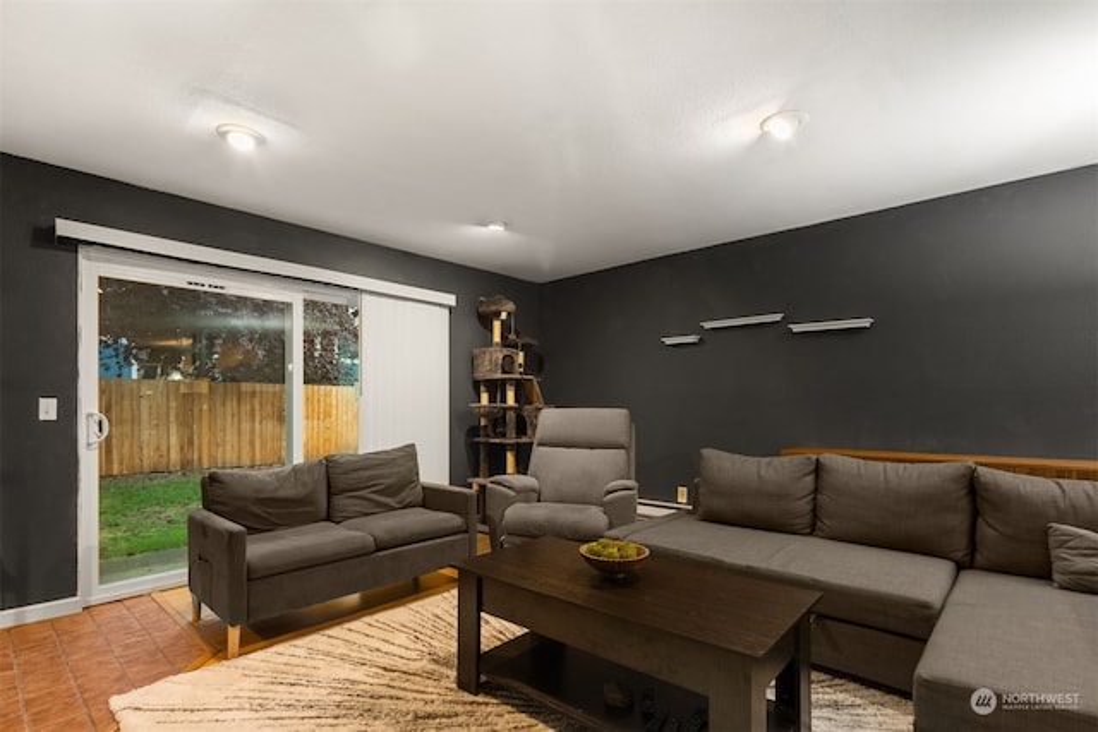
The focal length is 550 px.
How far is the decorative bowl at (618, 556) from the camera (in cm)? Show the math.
Edge pixels: (579, 547), (646, 560)
True size ≈ 25.1 cm
Apparent size = sqrt((646 - 579)^2 + (560 - 547)^2) = 68 px
Distance = focal length * true size / apparent size = 550 * 25.1 / 68 = 203.0 cm
